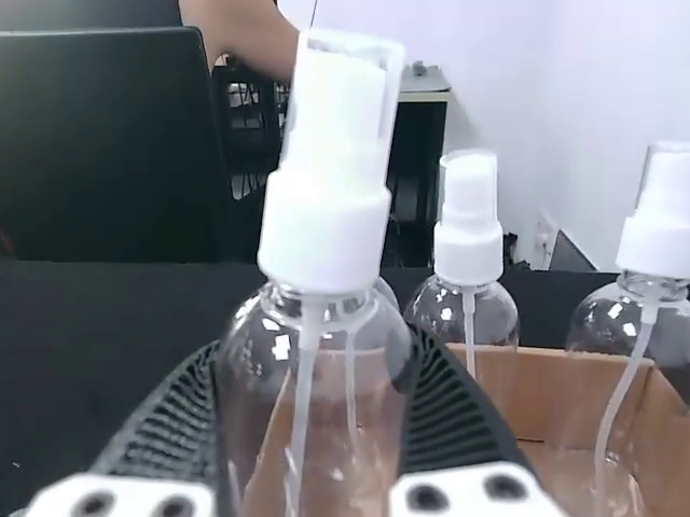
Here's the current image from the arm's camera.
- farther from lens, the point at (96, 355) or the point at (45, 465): point at (96, 355)
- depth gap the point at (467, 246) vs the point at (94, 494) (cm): 7.0
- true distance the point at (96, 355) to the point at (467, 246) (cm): 21.4
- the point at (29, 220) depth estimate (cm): 62.0
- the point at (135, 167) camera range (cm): 57.8
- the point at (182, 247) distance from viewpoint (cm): 63.7
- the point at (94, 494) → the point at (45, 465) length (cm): 16.9
